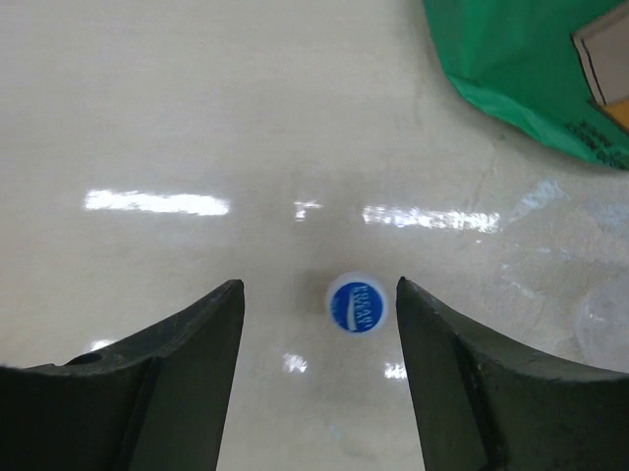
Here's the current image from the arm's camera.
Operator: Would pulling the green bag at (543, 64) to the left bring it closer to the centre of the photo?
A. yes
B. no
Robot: A
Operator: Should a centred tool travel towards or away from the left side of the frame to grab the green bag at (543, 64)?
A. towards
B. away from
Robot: B
